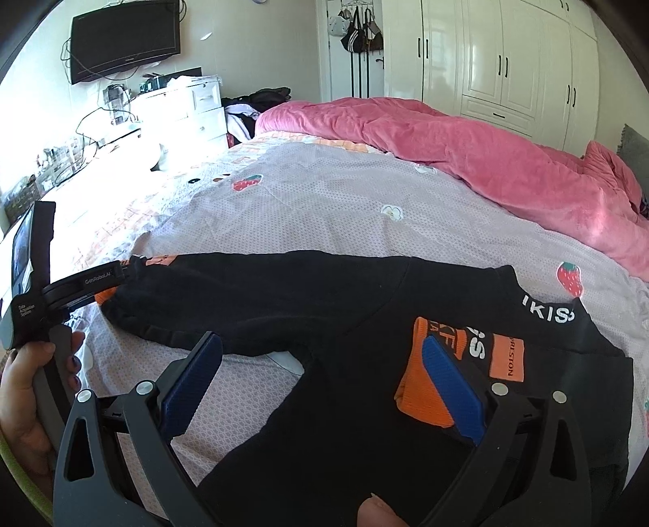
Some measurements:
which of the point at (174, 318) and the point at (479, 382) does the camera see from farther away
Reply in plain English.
The point at (174, 318) is farther.
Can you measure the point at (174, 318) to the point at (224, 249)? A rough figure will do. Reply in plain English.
Just about 5 in.
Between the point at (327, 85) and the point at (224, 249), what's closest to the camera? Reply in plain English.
The closer one is the point at (224, 249).
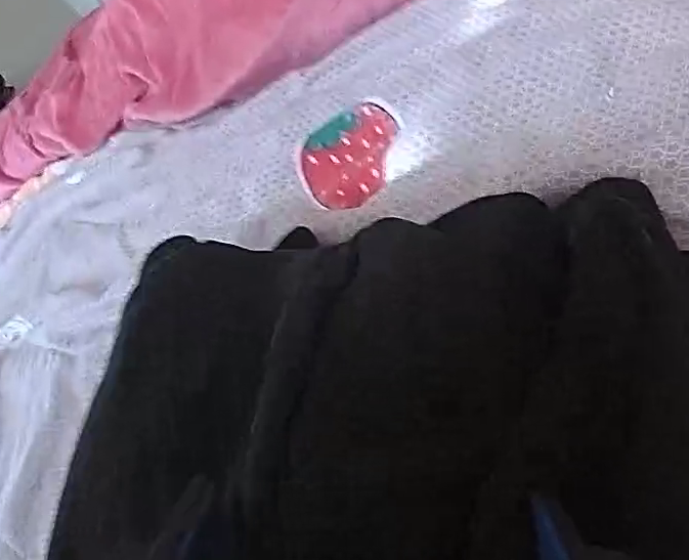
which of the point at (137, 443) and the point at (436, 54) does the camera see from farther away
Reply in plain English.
The point at (436, 54) is farther.
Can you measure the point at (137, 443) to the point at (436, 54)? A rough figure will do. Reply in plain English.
Just about 10 in.
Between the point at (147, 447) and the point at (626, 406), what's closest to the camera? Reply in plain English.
The closer one is the point at (626, 406).
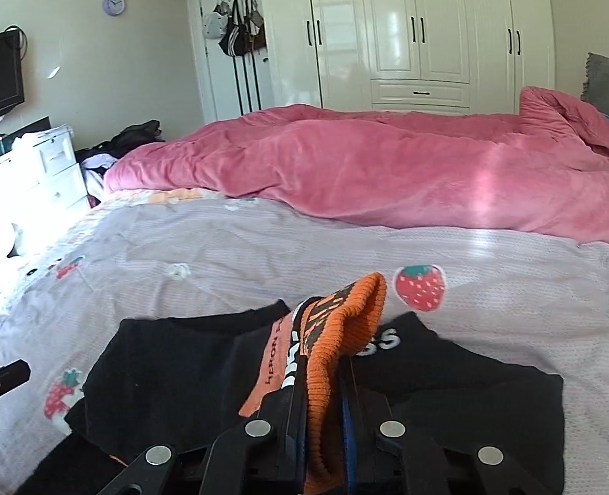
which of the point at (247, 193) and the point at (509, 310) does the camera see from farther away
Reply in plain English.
The point at (247, 193) is farther.
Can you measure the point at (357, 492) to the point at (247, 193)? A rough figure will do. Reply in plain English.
Just about 24 in.
